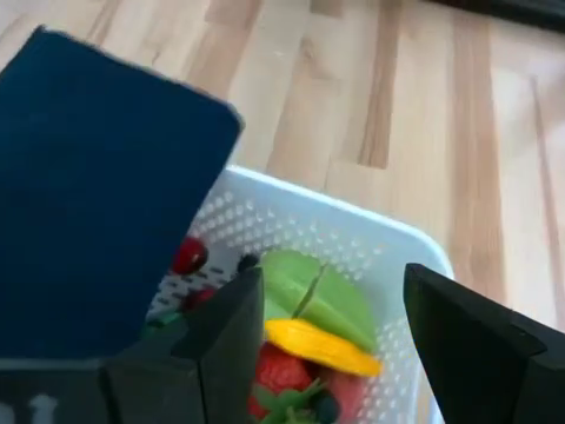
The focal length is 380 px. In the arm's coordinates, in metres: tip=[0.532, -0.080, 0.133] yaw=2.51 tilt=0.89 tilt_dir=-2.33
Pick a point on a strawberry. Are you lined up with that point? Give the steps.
Strawberry: at (277, 371)
Spot straight below the gripper: (295, 339)
Gap right in the picture ≈ -0.007 m
Gap up in the picture ≈ -0.013 m
Picture right, in the arm's axes = (cos(yaw), sin(yaw)) = (cos(2.51), sin(2.51)) = (-0.807, 0.590)
Picture up, in the arm's axes = (-sin(yaw), cos(yaw)) = (-0.590, -0.807)
Move = gap right × picture right + gap up × picture up = -0.007 × (-0.807, 0.590) + (-0.013) × (-0.590, -0.807) = (0.013, 0.006) m
New position = tip + move = (0.532, -0.080) + (0.013, 0.006) = (0.545, -0.074) m
Distance to move = √(0.013² + 0.006²) = 0.014 m
Lined up (within 0.02 m)? 0.014 < 0.02, so yes
